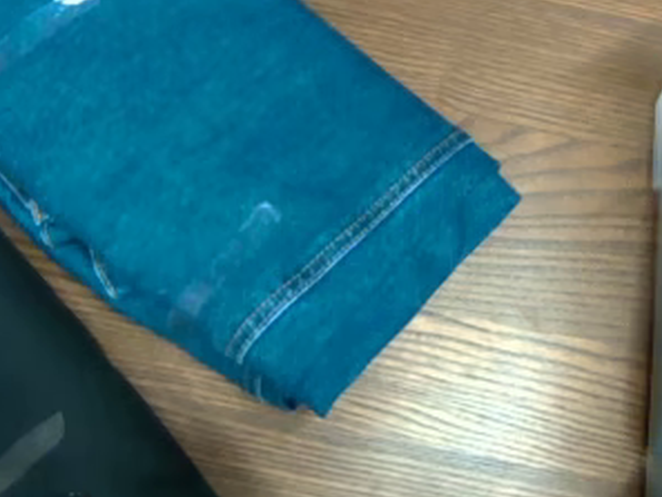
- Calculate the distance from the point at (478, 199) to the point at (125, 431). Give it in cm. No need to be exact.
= 20
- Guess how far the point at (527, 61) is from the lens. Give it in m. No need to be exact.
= 0.44
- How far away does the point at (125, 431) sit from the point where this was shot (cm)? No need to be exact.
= 34
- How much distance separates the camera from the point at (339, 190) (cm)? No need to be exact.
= 36
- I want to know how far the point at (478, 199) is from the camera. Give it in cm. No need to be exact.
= 38
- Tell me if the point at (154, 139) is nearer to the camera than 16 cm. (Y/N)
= N
